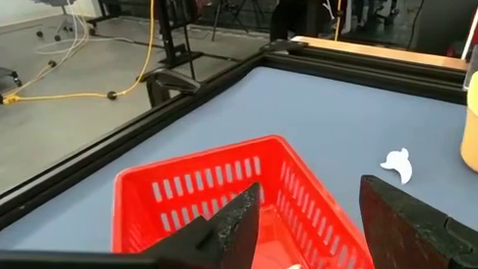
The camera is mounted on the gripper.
Suppose the white ghost trinket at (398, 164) stays put and the gripper edges left from the camera's view. Does the gap between them shrink?
no
Which way, right or left, would I slide the gripper in a photo edit to move it toward the white ghost trinket?
right
